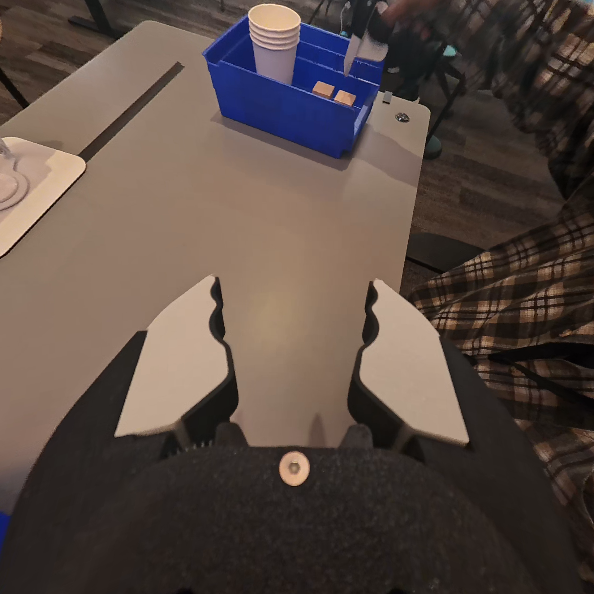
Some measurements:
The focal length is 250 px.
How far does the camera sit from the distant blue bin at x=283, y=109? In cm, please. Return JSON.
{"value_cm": 45.2}

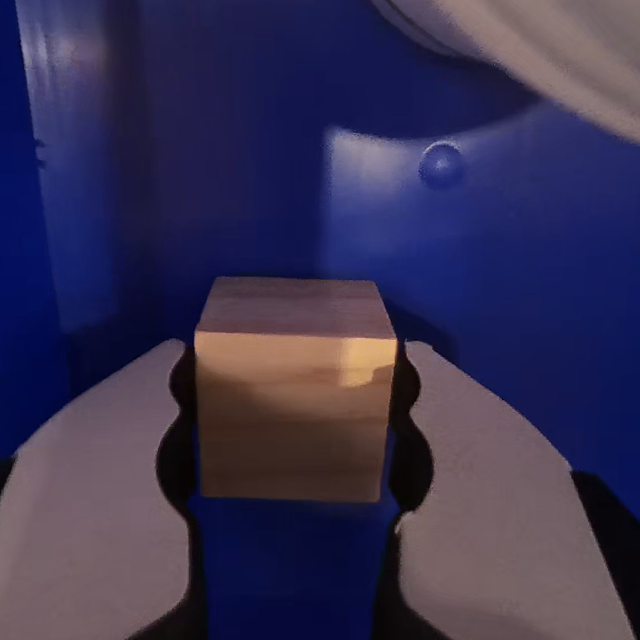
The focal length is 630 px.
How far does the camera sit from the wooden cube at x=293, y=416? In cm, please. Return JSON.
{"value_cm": 12.5}

